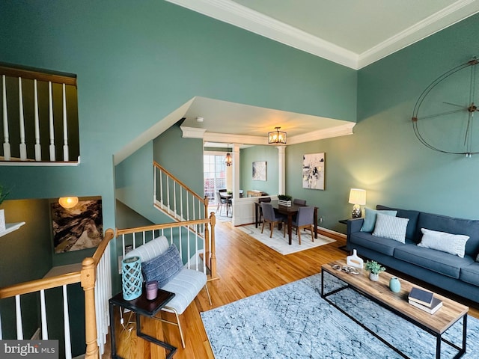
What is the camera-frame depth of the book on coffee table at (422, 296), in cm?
171.1
